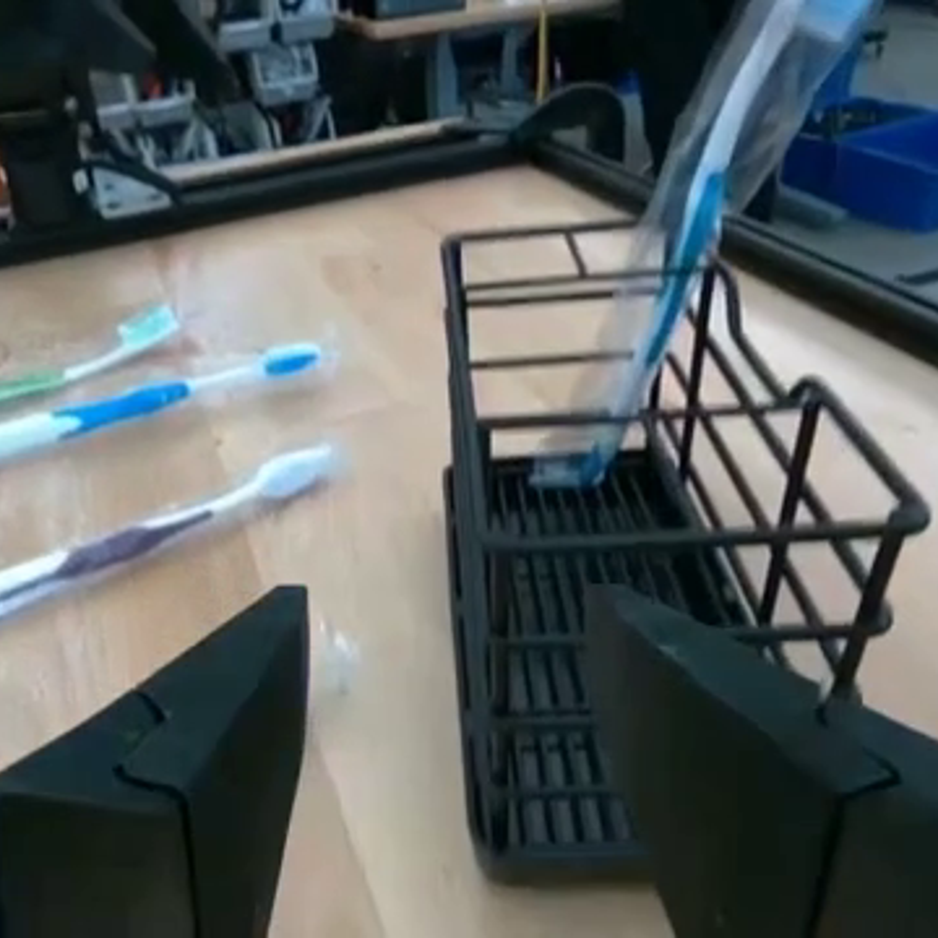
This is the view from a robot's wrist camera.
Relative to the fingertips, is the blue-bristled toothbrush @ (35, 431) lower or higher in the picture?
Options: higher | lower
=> higher
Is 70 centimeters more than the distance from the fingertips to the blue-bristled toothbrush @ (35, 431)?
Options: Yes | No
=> Yes
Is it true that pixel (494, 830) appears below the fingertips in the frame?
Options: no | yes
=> yes
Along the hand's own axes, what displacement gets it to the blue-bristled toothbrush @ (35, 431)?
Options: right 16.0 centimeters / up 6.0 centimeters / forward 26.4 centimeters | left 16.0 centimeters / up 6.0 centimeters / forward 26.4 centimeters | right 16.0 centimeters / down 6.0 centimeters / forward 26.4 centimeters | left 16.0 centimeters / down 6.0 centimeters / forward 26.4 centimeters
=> left 16.0 centimeters / down 6.0 centimeters / forward 26.4 centimeters
